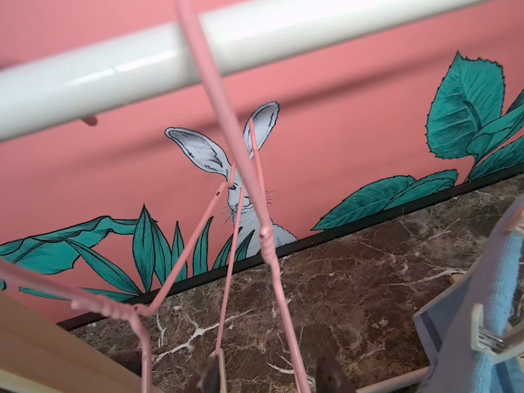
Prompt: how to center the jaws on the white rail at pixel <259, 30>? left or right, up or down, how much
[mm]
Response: left by 1 mm, up by 93 mm

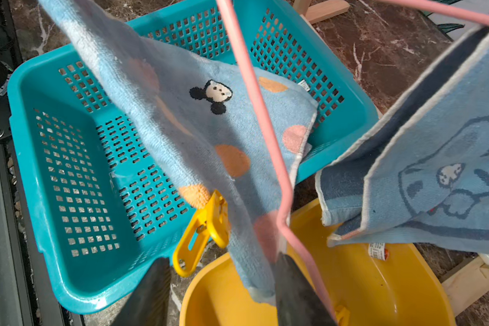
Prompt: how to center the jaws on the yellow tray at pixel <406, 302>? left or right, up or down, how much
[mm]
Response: right by 204 mm, down by 194 mm

